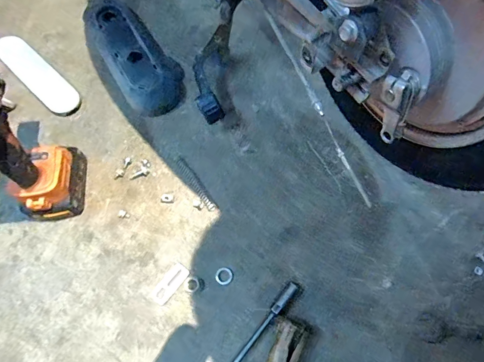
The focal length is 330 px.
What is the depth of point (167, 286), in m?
0.49
